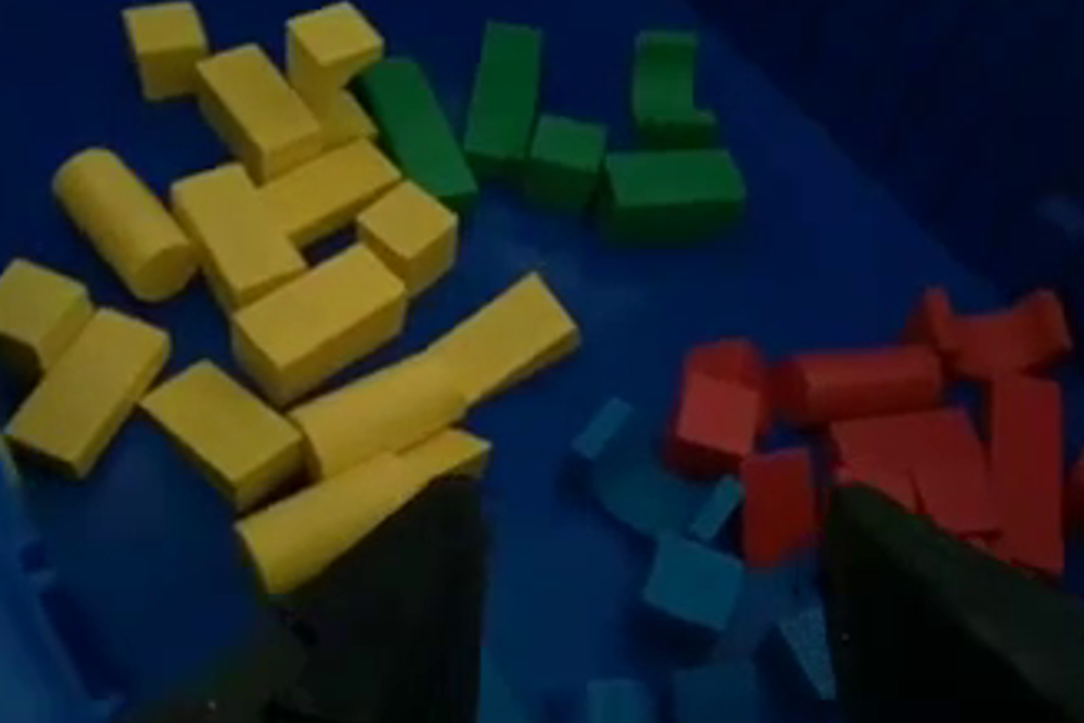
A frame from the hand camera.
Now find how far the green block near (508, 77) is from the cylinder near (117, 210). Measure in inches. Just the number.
7.3
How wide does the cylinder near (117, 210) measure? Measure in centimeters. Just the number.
3.0
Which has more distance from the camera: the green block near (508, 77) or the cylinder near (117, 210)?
green block
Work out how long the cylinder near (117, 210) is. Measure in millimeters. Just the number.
70
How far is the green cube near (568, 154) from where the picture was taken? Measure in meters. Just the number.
0.474
